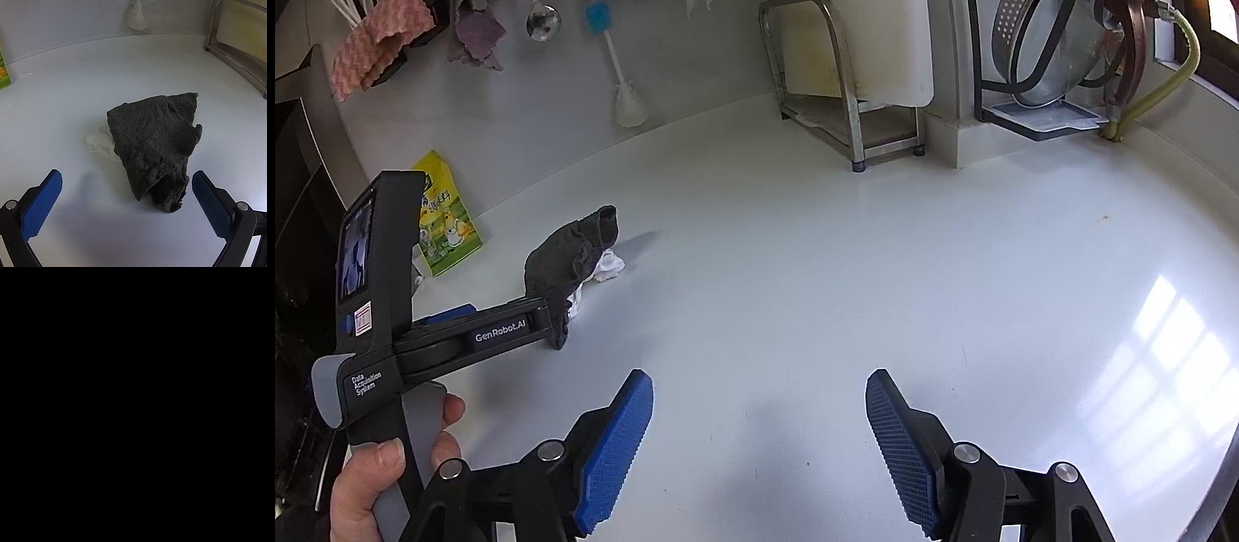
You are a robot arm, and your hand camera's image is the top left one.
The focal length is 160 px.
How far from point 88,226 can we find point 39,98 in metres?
0.208

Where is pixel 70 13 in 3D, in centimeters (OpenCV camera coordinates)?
(-12.1, -23.0, 23.2)

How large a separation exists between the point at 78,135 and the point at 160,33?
0.300 m

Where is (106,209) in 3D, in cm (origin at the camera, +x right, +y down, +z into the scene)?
(-2.3, 6.6, 12.8)

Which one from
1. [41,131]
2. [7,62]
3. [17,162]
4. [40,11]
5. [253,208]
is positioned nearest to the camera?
[253,208]

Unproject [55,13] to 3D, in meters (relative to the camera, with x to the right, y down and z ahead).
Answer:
(-0.149, -0.229, 0.220)

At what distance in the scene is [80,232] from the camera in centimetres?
11.3

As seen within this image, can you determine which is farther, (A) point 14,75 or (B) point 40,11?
(A) point 14,75

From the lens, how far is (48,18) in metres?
0.222

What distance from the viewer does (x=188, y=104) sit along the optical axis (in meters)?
0.146

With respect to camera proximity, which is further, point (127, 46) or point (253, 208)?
point (127, 46)

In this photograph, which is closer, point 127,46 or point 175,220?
point 175,220

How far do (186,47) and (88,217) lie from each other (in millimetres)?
412

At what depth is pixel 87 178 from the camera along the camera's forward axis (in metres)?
0.147

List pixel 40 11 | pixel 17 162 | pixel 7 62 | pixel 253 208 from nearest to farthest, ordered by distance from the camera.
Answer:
pixel 253 208 < pixel 17 162 < pixel 40 11 < pixel 7 62

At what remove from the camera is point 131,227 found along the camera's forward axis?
11.8cm

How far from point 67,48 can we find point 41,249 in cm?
33.5

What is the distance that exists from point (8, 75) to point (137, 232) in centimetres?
35.7

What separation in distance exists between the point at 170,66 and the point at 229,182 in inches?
9.43

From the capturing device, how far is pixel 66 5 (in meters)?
0.218

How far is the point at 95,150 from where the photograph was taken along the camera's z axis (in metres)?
0.168

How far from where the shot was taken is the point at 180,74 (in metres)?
0.274

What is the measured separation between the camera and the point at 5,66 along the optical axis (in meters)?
0.234
